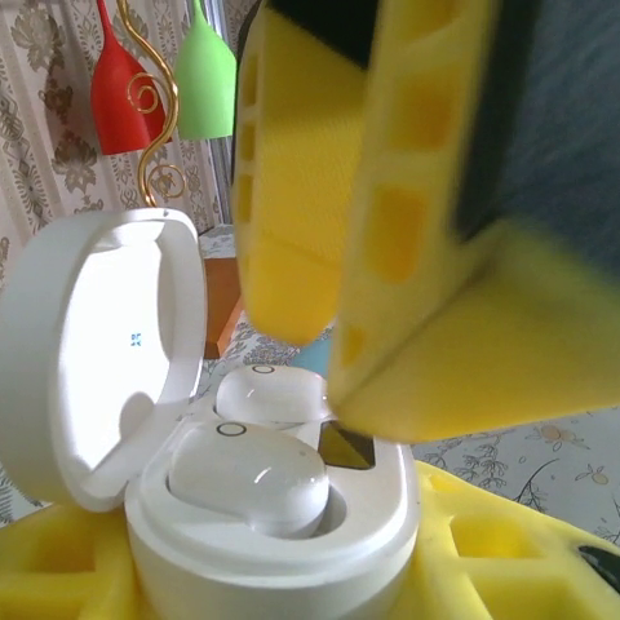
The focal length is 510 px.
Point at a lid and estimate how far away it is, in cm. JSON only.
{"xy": [98, 336], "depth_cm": 7.8}
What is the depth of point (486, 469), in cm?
31.3
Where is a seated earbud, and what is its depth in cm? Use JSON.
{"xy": [256, 474], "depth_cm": 6.2}
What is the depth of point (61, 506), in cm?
7.1
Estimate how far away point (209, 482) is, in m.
0.06
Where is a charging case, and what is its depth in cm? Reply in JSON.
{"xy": [94, 361], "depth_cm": 7.7}
